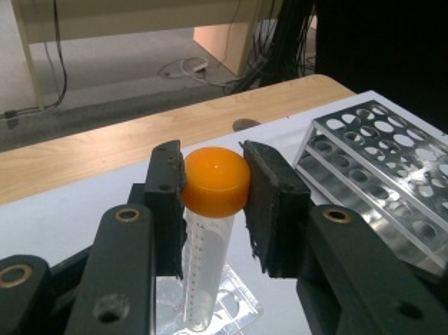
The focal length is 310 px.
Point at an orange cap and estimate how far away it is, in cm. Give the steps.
Pixel: (216, 169)
Endpoints: (213, 217), (219, 147)
Apparent size = √((219 − 213)² + (217 − 147)²) = 70 px
Real size ≈ 2.1 cm
Distance = focal length × real size ÷ apparent size = 310 × 2.1 ÷ 70 = 9.3 cm
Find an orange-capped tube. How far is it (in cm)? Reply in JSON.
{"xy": [215, 192], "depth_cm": 8.5}
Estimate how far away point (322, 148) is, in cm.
33.4
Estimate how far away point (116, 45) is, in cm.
208.1
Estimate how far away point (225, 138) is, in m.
0.401
